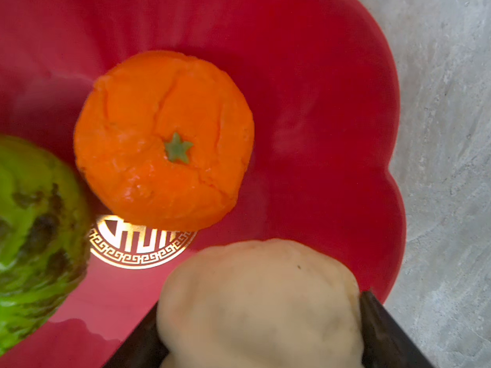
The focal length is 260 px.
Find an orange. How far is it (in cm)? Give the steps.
Pixel: (164, 129)
Endpoints: (136, 224), (190, 57)
Apparent size = sqrt((190 - 136)^2 + (224 - 57)^2) = 176 px
Physical size ≈ 5.7 cm
Distance = focal length * physical size / apparent size = 260 * 5.7 / 176 = 8.4 cm
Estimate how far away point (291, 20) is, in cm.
11.3
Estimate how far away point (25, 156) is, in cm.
9.0
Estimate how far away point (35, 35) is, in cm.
10.3
